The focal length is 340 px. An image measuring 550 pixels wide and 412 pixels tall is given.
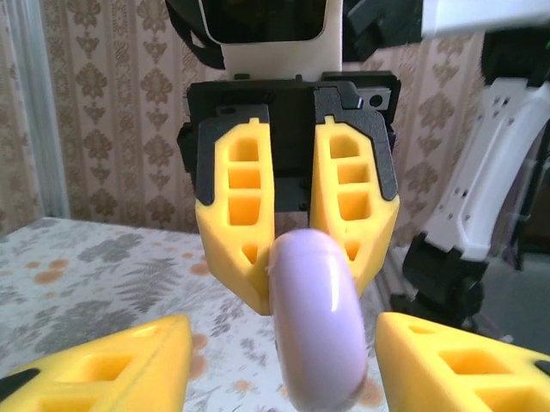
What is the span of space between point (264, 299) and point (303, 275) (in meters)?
0.03

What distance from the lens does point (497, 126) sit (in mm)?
353

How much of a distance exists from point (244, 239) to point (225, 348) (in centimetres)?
36.1

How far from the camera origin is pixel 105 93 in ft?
2.29

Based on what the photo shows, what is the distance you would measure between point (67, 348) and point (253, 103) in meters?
0.41

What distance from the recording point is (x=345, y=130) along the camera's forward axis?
12.2cm

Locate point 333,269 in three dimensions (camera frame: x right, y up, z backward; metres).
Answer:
(0.013, -0.015, -0.079)

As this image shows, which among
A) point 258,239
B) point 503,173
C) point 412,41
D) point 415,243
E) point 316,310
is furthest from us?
point 415,243

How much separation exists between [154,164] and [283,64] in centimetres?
65.4

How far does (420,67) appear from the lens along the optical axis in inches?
24.37

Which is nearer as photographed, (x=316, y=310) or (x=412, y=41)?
(x=316, y=310)

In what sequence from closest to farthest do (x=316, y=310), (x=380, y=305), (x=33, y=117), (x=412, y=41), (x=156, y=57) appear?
(x=316, y=310) < (x=412, y=41) < (x=380, y=305) < (x=156, y=57) < (x=33, y=117)

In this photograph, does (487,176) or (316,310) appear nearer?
(316,310)

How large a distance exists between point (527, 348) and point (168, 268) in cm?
56.2

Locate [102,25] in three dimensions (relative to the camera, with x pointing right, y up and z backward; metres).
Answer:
(-0.345, 0.358, -0.653)

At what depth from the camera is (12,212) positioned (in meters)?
0.69

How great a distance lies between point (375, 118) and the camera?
0.12 m

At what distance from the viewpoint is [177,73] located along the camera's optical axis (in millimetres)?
667

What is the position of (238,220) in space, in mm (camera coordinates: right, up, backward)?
(-13, -5, -113)

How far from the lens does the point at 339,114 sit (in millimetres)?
126

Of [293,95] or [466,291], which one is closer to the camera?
[293,95]

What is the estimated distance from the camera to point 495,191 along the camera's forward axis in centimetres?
36.0
